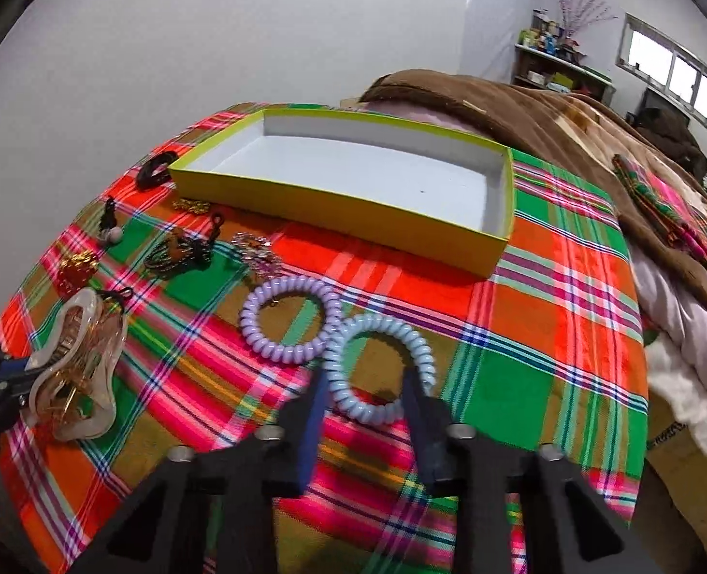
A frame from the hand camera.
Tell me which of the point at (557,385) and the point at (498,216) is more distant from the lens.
The point at (498,216)

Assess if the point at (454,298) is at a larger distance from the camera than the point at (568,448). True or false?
True

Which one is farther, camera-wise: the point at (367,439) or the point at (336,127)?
The point at (336,127)

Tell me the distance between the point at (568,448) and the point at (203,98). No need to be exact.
Around 1.06 m

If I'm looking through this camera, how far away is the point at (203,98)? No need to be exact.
Around 0.70 m

